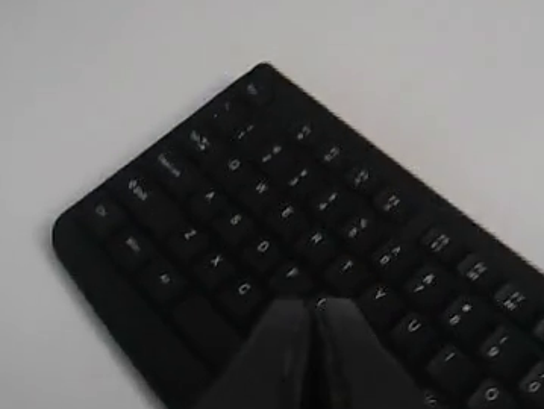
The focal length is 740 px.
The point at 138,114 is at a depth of 40.4 centimetres.
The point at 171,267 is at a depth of 32.9 centimetres.
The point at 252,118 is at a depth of 36.8 centimetres.
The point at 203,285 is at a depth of 32.3 centimetres.
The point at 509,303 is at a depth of 29.6 centimetres.
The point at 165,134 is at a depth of 37.5 centimetres.
